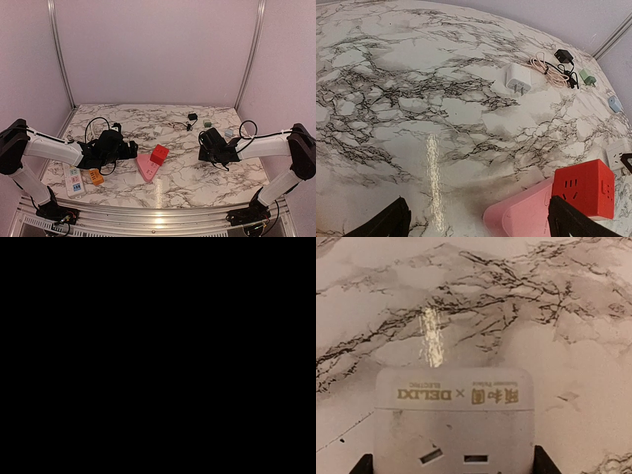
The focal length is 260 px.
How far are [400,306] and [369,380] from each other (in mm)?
50

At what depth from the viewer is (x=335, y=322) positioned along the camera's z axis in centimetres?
15.2

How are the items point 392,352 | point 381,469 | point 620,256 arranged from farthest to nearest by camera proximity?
point 620,256, point 392,352, point 381,469

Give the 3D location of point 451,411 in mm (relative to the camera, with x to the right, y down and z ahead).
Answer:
(-7, 18, 80)

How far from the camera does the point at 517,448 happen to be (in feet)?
0.260

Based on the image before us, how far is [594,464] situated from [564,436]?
3.0cm

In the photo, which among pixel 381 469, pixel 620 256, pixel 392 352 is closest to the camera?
pixel 381 469

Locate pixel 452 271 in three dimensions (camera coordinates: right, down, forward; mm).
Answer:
(-13, -55, 162)

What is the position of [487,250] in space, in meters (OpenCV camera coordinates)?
(0.011, -0.071, 0.166)

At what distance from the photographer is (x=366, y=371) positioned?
14.7cm

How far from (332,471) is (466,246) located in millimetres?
175

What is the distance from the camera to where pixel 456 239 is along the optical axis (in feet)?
0.549

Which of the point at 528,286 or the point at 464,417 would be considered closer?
the point at 464,417

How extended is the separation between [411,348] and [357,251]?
87 mm

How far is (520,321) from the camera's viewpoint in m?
0.157

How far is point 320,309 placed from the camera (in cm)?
15.4

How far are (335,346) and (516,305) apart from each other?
0.119 meters

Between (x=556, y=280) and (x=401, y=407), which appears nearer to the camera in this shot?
(x=401, y=407)

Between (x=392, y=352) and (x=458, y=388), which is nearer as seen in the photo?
(x=458, y=388)

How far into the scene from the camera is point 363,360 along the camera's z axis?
148 mm

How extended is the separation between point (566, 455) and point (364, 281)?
0.171 m

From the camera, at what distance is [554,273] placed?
165mm

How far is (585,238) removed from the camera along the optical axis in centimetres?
17.2
